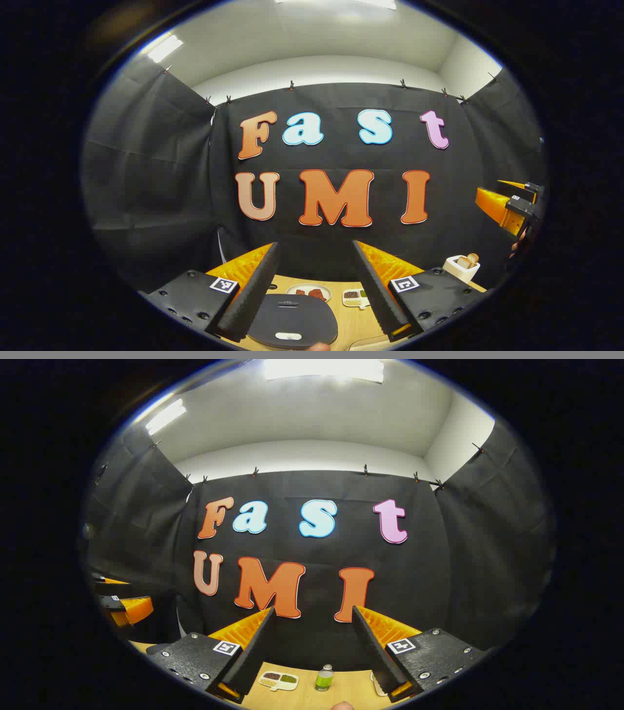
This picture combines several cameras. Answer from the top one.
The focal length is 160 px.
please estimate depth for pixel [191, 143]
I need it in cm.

Somewhere near 77.9 cm.

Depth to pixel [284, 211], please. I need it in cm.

Roughly 77.9 cm from the viewpoint.

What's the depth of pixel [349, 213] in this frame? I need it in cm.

I'd say 68.8 cm.

